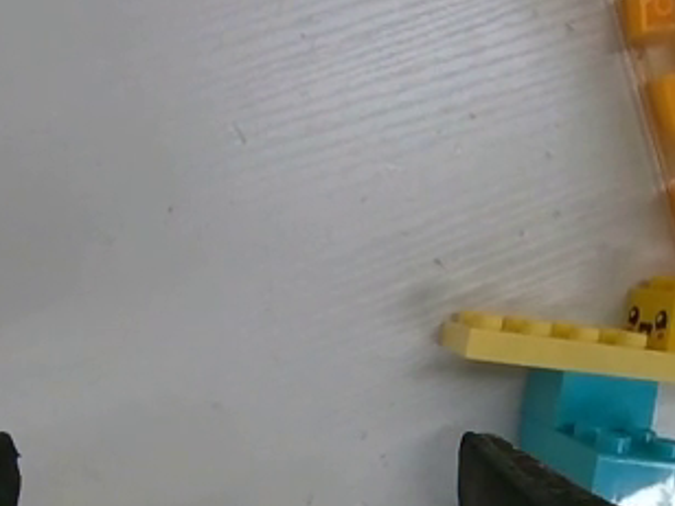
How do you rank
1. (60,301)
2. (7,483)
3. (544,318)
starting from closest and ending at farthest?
(7,483), (60,301), (544,318)

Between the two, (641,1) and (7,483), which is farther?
(641,1)

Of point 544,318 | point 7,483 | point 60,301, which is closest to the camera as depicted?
point 7,483

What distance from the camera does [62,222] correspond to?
0.282m

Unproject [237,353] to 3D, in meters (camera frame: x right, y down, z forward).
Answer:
(-0.034, 0.034, 0.289)

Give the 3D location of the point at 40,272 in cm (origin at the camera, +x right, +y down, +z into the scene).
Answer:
(-9.9, 0.6, 28.1)

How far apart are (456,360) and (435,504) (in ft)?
0.169

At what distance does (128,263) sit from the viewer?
284 millimetres

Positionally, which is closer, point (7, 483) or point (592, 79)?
point (7, 483)

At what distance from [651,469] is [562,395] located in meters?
0.038

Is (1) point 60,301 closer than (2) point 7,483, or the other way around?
(2) point 7,483

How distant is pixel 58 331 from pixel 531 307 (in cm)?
16.2

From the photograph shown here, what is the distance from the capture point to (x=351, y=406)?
294 mm

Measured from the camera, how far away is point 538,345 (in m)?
0.270

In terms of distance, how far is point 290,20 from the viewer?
11.52 inches

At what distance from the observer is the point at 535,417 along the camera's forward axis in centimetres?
28.7

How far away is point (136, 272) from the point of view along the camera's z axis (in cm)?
28.5

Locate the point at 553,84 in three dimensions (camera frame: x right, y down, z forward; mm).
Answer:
(72, -56, 304)

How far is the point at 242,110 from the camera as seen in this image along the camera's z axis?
29.0 centimetres

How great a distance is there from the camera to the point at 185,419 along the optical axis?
28.6 cm

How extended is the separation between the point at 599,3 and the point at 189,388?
189 millimetres

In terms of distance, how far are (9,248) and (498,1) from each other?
182 mm
